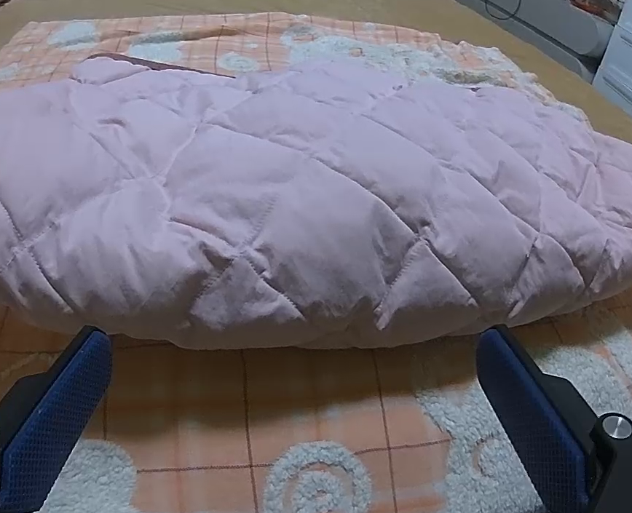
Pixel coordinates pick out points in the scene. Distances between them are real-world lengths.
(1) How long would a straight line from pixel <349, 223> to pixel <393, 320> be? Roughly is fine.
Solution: 6 cm
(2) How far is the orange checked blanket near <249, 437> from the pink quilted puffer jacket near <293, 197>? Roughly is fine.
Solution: 14 cm
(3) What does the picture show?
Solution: A puffy, pale pink quilted item lies on a patterned fabric, with two gripper fingers in front of it.
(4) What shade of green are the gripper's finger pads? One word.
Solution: Blue
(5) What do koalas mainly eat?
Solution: Eucalyptus leaves
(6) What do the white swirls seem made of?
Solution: Fluffy, fleece-like fabric
